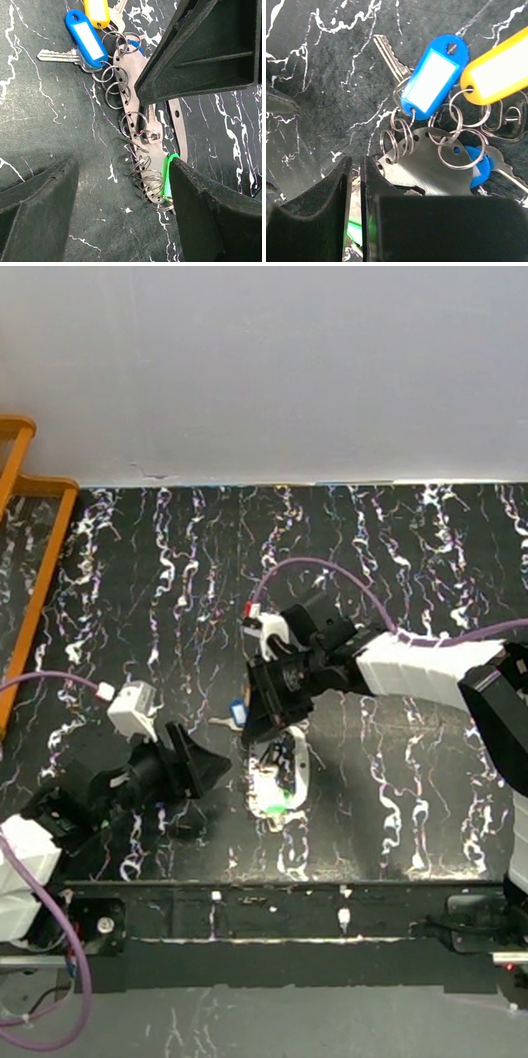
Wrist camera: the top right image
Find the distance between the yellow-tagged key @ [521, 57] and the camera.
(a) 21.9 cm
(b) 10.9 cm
b
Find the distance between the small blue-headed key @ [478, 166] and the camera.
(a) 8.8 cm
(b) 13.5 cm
b
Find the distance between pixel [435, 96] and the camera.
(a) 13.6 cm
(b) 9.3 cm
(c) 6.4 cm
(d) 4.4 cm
a
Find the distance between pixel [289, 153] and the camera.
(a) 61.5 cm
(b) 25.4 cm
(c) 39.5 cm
b
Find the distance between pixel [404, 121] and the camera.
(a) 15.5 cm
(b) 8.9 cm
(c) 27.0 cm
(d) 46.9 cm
a
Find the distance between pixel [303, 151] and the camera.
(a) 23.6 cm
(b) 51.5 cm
a
